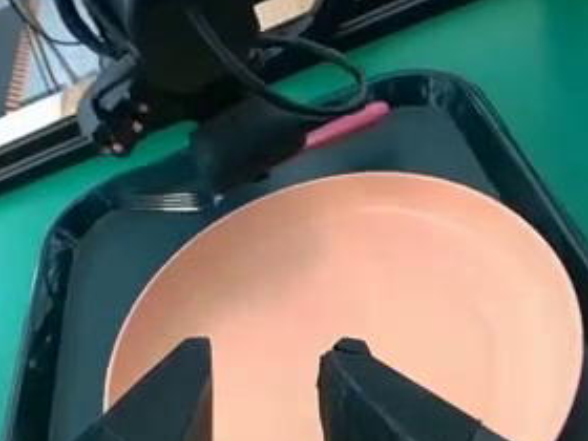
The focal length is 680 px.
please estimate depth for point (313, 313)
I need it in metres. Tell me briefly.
Point (313, 313) sits 0.436 metres from the camera.
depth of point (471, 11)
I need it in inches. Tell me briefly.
Looking through the camera, point (471, 11) is about 27.1 inches away.
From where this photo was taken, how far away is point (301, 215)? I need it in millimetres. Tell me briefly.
Measured from the camera, point (301, 215) is 485 millimetres away.
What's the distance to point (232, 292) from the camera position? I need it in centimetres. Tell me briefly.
In camera coordinates, point (232, 292) has a depth of 46.6 centimetres.
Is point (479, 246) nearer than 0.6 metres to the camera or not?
Yes.
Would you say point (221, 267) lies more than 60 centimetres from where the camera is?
No.
